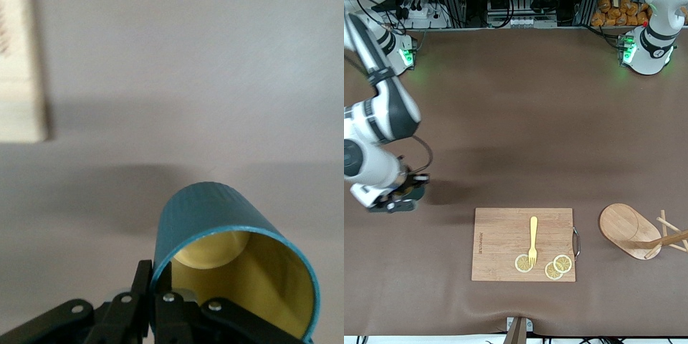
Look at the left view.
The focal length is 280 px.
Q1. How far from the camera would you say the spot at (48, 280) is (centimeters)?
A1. 35.9 cm

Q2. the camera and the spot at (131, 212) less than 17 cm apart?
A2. Nope

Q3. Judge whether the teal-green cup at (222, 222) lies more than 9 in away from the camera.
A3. Nope

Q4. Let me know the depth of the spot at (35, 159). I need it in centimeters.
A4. 31.2 cm

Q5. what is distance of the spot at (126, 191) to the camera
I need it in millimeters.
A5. 320 mm

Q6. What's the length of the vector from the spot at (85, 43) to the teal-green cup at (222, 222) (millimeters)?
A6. 238 mm

